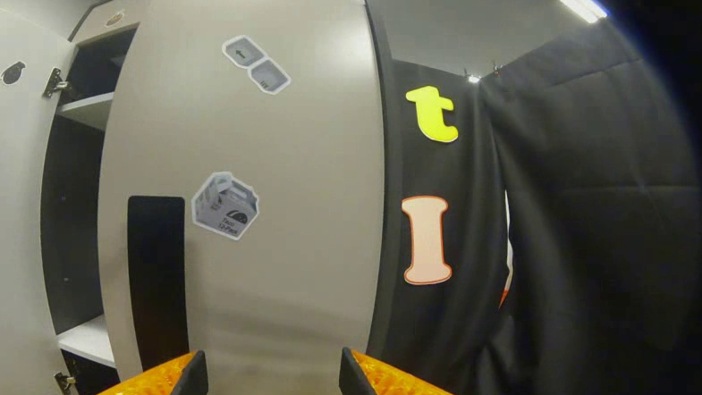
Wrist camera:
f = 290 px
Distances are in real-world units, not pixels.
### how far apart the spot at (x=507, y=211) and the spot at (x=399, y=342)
Best guess: 0.654 metres.

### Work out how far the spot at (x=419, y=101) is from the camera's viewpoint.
The camera is 1.054 metres from the spot at (x=419, y=101).

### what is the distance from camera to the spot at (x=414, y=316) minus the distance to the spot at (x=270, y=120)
Approximately 0.591 metres.

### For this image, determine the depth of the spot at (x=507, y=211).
0.959 metres.

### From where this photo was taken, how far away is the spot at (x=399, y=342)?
Somewhere near 0.834 metres.

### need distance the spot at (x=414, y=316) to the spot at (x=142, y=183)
They're about 0.897 metres apart.

